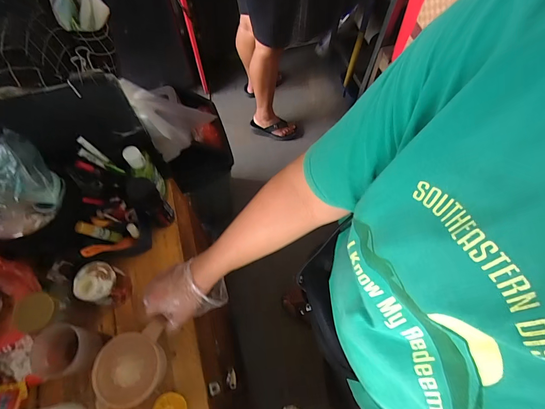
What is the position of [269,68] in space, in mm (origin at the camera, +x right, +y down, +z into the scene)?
(-17, -685, 1565)

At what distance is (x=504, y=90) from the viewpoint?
0.188 m

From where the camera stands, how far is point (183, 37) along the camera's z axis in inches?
89.98

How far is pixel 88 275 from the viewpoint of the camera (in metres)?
0.559

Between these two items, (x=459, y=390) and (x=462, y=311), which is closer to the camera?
(x=462, y=311)

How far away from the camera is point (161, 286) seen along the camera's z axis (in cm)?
52.0

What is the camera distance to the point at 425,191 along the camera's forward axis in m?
0.247

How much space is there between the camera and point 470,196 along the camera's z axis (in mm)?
216

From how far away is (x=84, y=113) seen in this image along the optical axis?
0.536 m

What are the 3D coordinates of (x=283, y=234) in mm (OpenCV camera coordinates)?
(16, 43, 446)

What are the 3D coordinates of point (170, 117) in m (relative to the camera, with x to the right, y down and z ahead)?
(-0.218, -0.186, 0.664)

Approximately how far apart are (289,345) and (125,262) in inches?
38.73

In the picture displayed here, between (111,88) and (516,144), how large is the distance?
0.546 meters

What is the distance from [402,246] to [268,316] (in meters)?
1.253

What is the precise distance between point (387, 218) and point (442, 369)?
13.7 centimetres

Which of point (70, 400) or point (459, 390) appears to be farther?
point (70, 400)

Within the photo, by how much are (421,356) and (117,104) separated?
57.2cm

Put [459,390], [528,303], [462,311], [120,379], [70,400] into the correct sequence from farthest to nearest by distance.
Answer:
1. [70,400]
2. [120,379]
3. [459,390]
4. [462,311]
5. [528,303]

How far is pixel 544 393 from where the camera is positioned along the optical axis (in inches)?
7.51

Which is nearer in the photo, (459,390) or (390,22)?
(459,390)

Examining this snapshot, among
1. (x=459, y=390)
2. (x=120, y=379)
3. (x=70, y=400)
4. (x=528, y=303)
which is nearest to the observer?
(x=528, y=303)

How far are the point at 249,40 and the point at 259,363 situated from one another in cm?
153.5

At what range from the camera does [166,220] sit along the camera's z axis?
68.1 cm
